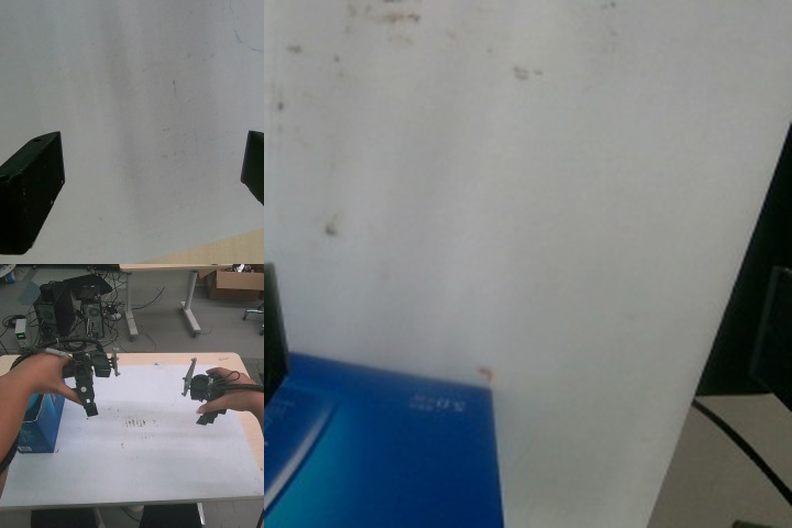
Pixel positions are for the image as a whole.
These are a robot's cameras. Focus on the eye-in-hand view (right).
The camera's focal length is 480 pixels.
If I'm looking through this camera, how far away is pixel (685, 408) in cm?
approximately 34.3 centimetres

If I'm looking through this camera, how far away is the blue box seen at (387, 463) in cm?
approximately 22.8 centimetres

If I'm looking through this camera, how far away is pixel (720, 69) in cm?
approximately 28.3 centimetres

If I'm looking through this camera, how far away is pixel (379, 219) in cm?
approximately 28.0 centimetres

